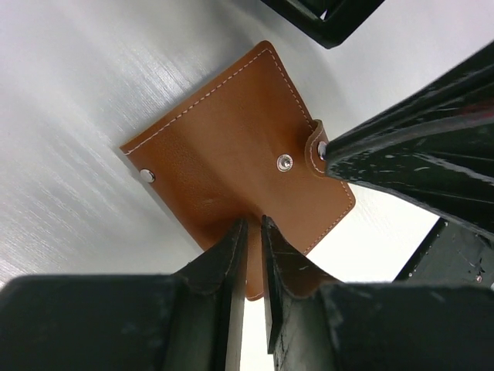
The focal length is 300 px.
[INFO] sideways move to the wallet: 1.0 cm left.
[INFO] the silver snap at (285, 161) lateral offset from the jaws: 1.7 cm right.
[INFO] the wallet z-depth: 14.1 cm.
[INFO] remaining end effector advance to the silver snap at (285, 161): 2.7 cm.
